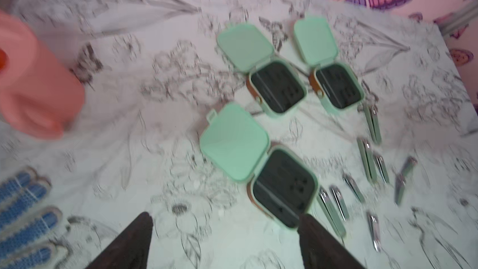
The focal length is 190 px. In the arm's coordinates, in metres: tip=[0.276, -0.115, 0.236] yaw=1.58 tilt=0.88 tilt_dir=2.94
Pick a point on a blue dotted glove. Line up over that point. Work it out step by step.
Blue dotted glove: pixel (9, 213)
Going straight down, the gripper lands at: (192, 207)
Offset right in the picture: about -0.238 m
Offset up in the picture: about -0.005 m
Picture right, in the arm's axes = (cos(yaw), sin(yaw)) = (cos(1.58), sin(1.58)) = (-0.009, 1.000)
Picture up, in the arm's axes = (-sin(yaw), cos(yaw)) = (-1.000, -0.009)
Move = offset right * picture right + offset up * picture up = -0.238 * (-0.009, 1.000) + (-0.005) * (-1.000, -0.009) = (0.007, -0.238) m
Target = tip + move = (0.276, -0.115) + (0.007, -0.238) = (0.283, -0.353) m
Distance to move = sqrt(0.007^2 + (-0.238)^2) = 0.238 m
Lined up before the move (within 0.02 m)? 0.238 >= 0.02, so no
